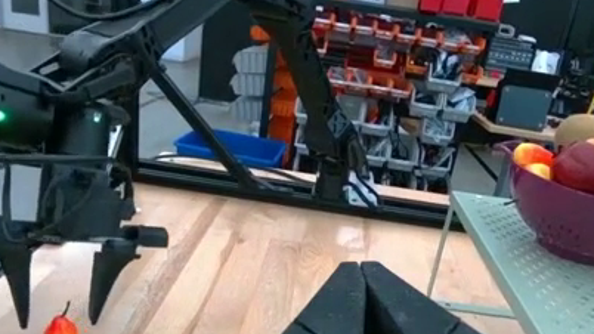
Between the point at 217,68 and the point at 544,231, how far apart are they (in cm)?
488.2

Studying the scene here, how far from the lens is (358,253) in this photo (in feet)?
2.318

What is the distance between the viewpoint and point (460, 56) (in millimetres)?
2480

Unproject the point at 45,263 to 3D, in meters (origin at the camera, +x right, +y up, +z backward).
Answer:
(-0.304, -0.117, -0.576)

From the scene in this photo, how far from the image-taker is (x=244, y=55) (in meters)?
3.200

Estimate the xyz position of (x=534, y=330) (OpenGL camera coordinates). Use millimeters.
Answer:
(156, -108, -302)

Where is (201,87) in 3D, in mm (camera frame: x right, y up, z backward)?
(-1005, 828, -5153)

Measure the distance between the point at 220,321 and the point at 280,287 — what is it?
10.3 centimetres

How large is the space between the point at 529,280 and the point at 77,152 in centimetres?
40.1

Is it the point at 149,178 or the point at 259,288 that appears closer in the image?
the point at 259,288

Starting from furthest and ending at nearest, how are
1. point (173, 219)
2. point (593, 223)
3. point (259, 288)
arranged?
point (173, 219), point (259, 288), point (593, 223)

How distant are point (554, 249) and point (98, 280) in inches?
16.72

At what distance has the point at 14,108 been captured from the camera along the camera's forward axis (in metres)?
0.408

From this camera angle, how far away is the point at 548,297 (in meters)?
0.339

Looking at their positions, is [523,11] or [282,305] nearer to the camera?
[282,305]

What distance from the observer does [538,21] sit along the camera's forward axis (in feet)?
16.174

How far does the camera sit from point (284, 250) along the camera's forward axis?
68.4 centimetres

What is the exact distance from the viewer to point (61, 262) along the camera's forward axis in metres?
0.584

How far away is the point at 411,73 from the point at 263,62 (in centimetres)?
104.7

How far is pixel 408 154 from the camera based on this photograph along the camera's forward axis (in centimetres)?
265.6

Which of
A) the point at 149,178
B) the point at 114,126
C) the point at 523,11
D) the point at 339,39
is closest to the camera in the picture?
the point at 114,126

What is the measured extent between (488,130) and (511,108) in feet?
0.583

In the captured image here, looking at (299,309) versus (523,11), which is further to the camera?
(523,11)
